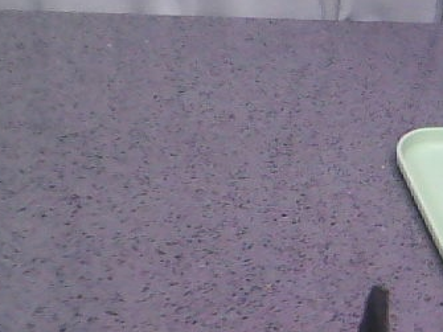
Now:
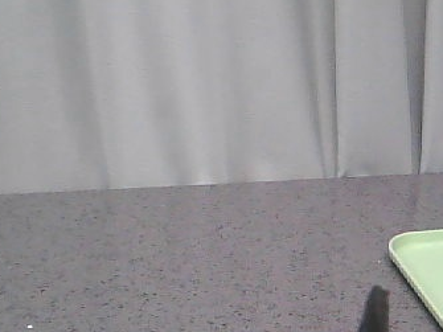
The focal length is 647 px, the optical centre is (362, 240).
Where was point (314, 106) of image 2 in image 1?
out of view
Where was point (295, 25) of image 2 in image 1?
out of view
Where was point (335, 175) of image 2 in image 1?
[336, 16]
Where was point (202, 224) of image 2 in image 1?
[161, 82]
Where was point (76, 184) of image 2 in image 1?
out of view
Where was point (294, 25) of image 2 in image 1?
out of view
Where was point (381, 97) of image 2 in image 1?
out of view
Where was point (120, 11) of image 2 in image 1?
out of view
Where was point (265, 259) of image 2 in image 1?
[237, 150]
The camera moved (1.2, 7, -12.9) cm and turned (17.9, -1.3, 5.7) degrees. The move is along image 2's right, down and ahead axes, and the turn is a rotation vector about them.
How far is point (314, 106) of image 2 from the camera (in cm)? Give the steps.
Same point in image 1: out of view, so can't triangulate
Estimated depth ≈ 75.5 cm
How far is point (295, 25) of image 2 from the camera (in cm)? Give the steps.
Same point in image 1: out of view, so can't triangulate
Estimated depth ≈ 71.1 cm
